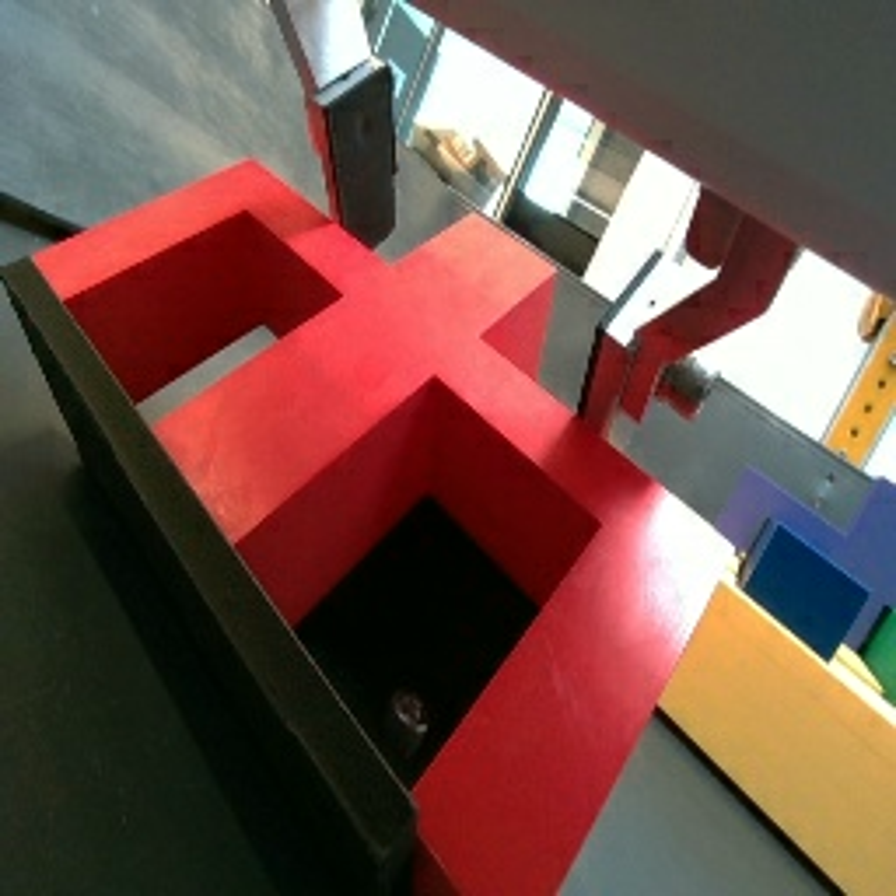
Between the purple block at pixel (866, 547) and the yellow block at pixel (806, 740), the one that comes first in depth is the yellow block.
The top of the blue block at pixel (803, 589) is eight centimetres above the table.
